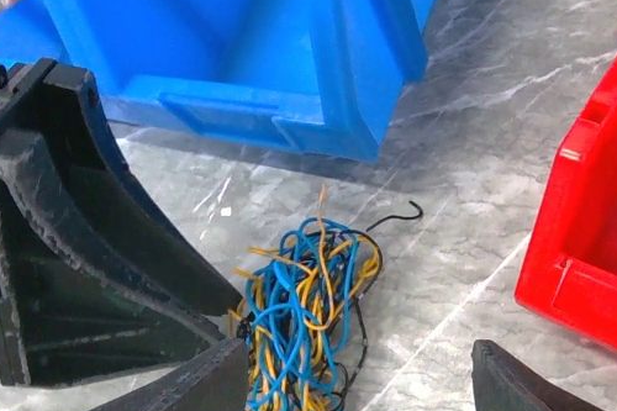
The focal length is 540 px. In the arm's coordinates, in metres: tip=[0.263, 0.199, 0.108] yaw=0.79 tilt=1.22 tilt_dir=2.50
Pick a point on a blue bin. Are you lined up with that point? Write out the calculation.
Blue bin: pixel (274, 68)
Spot straight below the gripper: (441, 392)
Error right in the image ~ -0.093 m
Error up in the image ~ 0.195 m
Image right, in the arm's axes = (cos(yaw), sin(yaw)) = (cos(0.79), sin(0.79)) = (0.704, 0.710)
Image up, in the arm's axes = (-sin(yaw), cos(yaw)) = (-0.710, 0.704)
Move = error right * image right + error up * image up = -0.093 * (0.704, 0.710) + 0.195 * (-0.710, 0.704) = (-0.204, 0.071) m
New position = tip + move = (0.263, 0.199) + (-0.204, 0.071) = (0.059, 0.270) m
Length of the move = sqrt((-0.204)**2 + 0.071**2) = 0.216 m
Lined up (within 0.02 m)? 0.216 >= 0.02, so no
